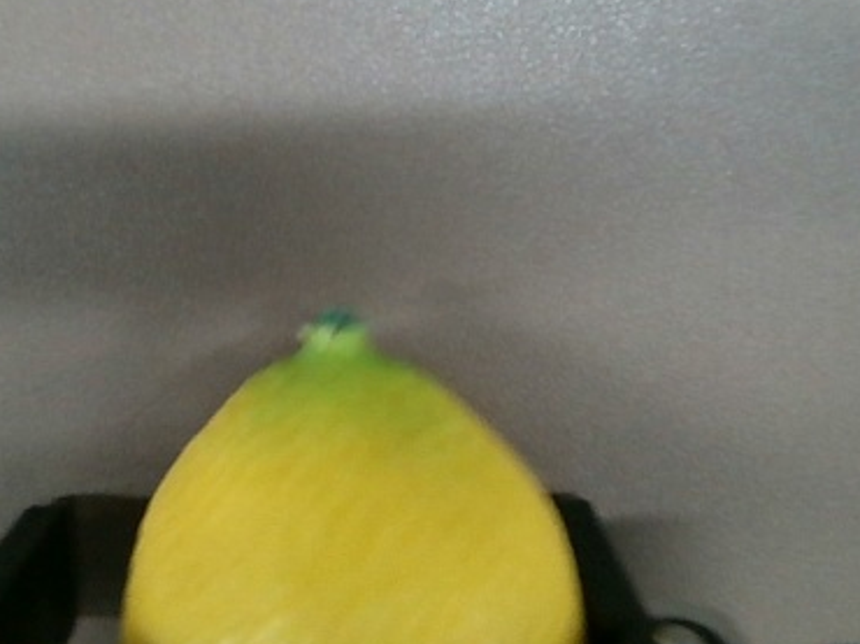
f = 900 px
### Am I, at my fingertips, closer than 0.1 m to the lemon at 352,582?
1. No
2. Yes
2

